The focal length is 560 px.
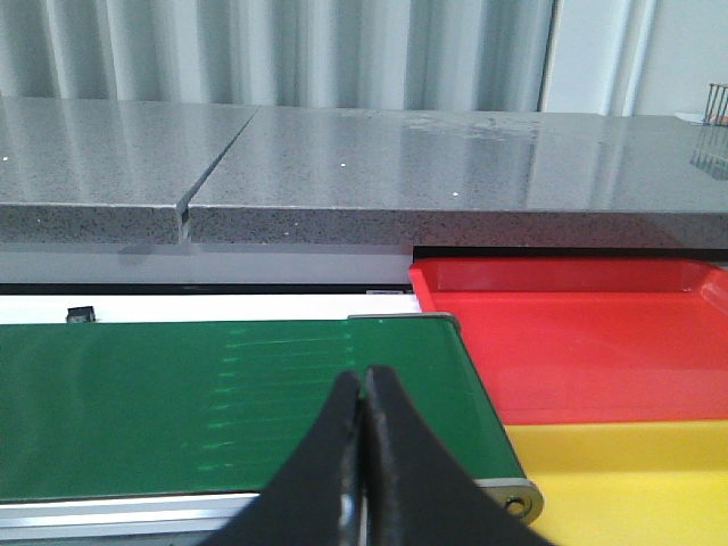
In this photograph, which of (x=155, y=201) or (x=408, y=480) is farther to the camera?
(x=155, y=201)

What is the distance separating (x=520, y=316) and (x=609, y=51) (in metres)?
0.78

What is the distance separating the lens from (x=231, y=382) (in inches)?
12.53

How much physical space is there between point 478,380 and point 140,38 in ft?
3.33

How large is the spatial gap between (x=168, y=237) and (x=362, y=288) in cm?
19.5

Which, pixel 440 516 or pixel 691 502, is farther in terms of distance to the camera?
pixel 691 502

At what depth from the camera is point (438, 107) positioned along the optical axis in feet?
3.73

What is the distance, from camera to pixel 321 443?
84mm

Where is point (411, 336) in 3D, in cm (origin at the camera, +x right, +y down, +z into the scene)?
(3.3, 5.0, 37.0)

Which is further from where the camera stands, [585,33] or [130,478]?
[585,33]

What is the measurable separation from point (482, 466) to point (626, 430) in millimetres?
135

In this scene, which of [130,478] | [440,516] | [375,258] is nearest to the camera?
[440,516]

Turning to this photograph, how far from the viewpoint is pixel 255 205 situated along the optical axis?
523 mm

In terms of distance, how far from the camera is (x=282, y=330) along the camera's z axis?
37.1 cm

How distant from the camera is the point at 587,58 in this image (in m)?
1.09

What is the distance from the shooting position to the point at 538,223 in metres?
0.54

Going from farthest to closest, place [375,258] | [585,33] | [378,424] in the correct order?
[585,33] > [375,258] > [378,424]

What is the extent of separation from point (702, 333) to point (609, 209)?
140mm

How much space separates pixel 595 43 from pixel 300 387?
1022 mm

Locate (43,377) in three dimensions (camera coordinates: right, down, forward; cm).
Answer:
(-17.8, 6.6, 31.7)

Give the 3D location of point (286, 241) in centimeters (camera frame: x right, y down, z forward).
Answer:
(-7.1, -1.7, 53.4)

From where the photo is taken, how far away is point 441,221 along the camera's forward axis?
53.7 centimetres

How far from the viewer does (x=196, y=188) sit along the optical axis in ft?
1.87
